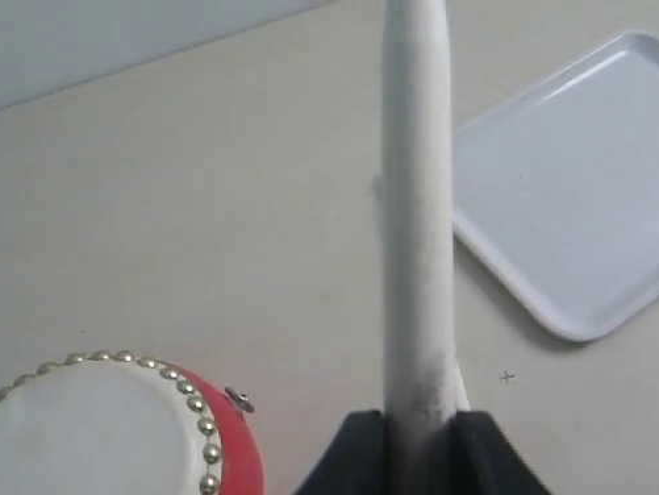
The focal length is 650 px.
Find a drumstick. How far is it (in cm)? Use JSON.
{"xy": [421, 394], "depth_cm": 10.8}
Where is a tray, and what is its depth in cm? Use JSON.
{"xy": [612, 177], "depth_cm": 49.2}
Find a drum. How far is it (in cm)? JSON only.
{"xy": [129, 468], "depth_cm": 27.9}
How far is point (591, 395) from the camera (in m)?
0.407
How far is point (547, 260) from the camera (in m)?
0.455
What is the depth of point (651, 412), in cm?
40.2
